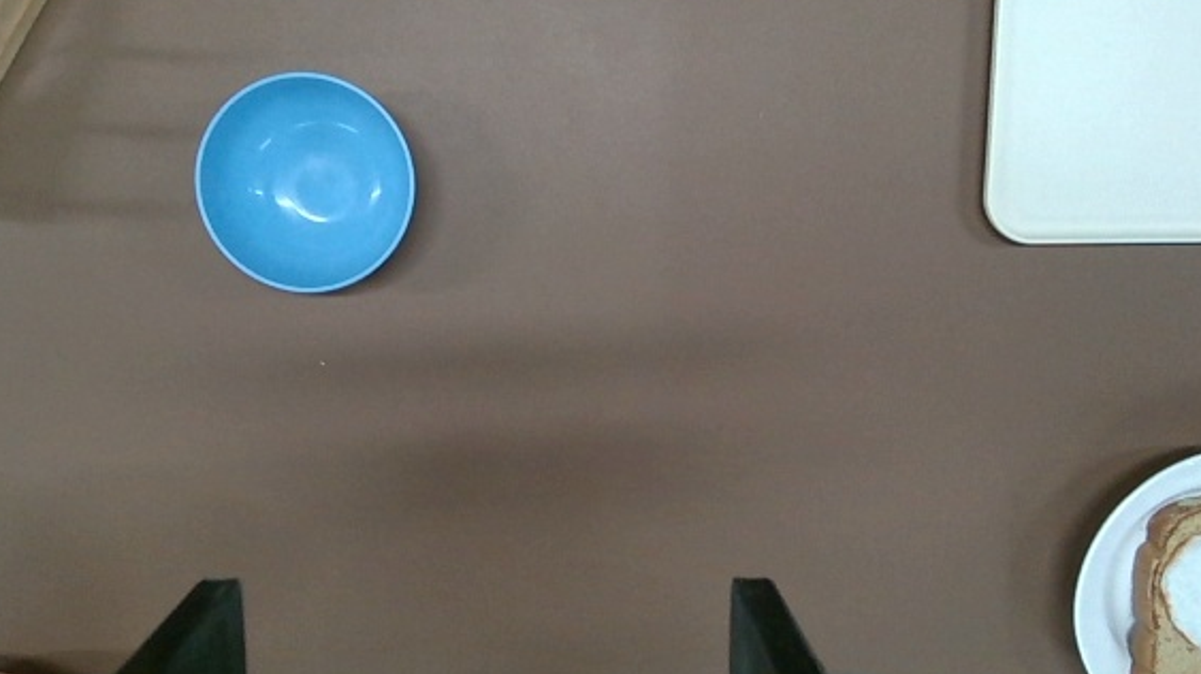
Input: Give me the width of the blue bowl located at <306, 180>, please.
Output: approx. 13.4 centimeters
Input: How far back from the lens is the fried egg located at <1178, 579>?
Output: approx. 57.8 centimeters
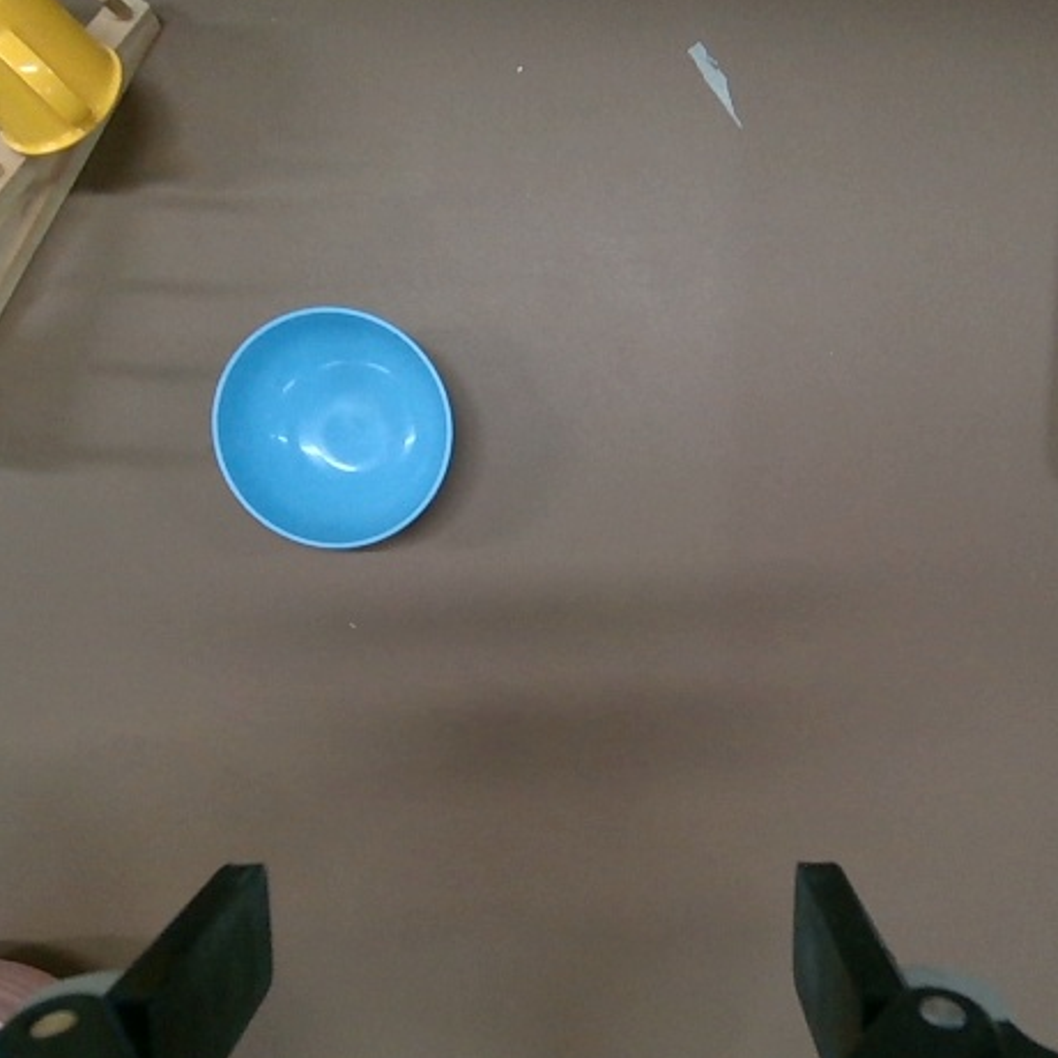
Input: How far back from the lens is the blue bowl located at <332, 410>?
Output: approx. 54.0 centimeters
